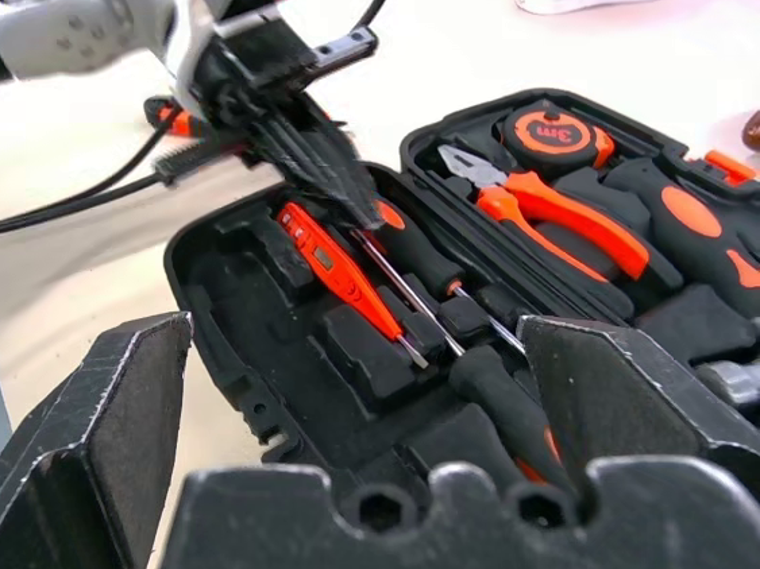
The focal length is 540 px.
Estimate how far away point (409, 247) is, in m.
0.272
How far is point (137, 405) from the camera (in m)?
0.072
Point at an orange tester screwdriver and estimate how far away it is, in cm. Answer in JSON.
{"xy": [328, 256], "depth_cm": 26.7}
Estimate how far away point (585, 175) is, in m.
0.300
